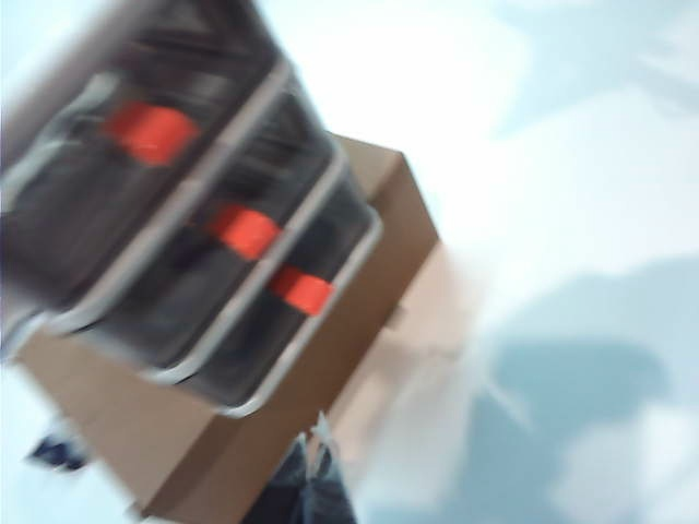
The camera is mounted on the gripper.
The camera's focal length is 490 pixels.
the surface at 139,483 depth estimate: 24 cm
the surface at 541,343 depth estimate: 29 cm
the surface at 592,23 depth estimate: 41 cm
